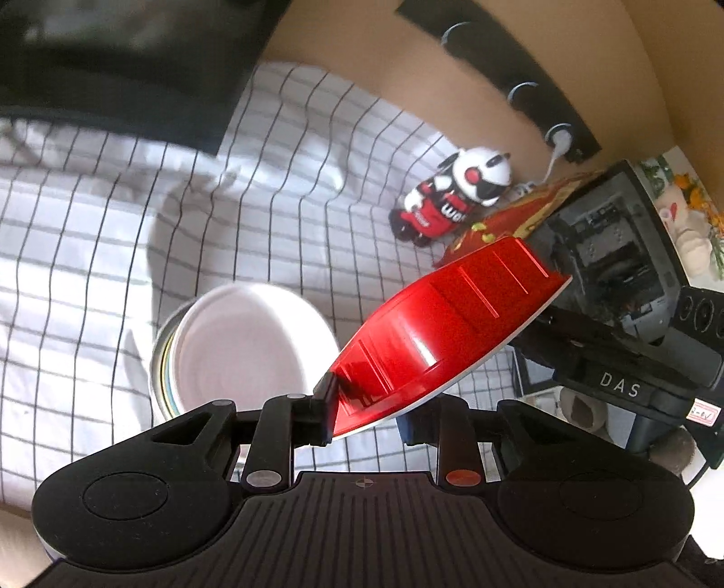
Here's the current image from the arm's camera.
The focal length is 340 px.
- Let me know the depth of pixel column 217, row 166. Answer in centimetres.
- About 42.0 cm from the camera.
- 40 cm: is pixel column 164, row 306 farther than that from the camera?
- no
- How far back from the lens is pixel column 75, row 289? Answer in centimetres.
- Pixel column 75, row 289 sits about 26.0 cm away.
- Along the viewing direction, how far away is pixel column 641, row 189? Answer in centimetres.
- 46.7 cm, roughly.
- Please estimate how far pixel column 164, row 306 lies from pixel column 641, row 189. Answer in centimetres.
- ~79.5 cm
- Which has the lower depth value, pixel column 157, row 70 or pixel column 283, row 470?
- Closer: pixel column 283, row 470
